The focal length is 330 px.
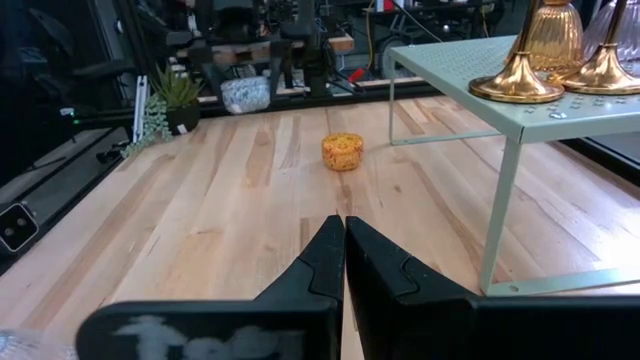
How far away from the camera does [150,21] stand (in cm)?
64.6

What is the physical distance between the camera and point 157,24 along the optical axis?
0.652m

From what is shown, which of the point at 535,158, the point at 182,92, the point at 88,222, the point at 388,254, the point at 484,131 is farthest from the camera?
the point at 182,92

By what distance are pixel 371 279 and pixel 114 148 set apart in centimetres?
65.4

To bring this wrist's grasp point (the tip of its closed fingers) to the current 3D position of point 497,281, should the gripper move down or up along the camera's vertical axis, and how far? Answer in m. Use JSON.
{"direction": "down", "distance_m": 0.070}

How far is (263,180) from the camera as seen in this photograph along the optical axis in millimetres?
473

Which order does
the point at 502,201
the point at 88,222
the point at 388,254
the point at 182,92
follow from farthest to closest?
the point at 182,92, the point at 88,222, the point at 502,201, the point at 388,254

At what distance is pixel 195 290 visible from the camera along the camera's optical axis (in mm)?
304

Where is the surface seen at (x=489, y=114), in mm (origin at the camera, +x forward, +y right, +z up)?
(232, 123, 47)

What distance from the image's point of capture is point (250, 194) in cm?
44.3

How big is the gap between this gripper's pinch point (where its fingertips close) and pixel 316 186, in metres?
0.337

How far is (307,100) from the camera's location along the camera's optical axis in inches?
29.14

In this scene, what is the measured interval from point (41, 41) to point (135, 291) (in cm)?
83.4

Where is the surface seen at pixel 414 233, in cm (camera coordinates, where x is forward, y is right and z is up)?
(34.8, 10.4, -5.7)

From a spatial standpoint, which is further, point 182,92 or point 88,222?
point 182,92

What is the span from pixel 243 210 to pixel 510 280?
0.297 meters

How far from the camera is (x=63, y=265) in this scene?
34.9 cm

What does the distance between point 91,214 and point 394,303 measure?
0.489 metres

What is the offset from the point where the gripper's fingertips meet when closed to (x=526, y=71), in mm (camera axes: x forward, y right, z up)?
(136, 148, 101)

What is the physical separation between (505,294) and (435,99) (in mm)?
538

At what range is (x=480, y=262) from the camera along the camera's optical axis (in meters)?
0.304

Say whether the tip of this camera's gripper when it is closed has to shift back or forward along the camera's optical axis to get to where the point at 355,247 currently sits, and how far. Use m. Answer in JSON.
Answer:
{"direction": "back", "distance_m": 0.022}

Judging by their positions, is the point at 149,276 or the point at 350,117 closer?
the point at 149,276

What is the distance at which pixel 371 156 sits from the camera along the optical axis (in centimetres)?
50.9

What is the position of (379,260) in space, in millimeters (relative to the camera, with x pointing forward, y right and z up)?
(74, 14, -18)

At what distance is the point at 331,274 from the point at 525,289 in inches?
10.94

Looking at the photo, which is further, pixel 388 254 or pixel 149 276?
pixel 149 276
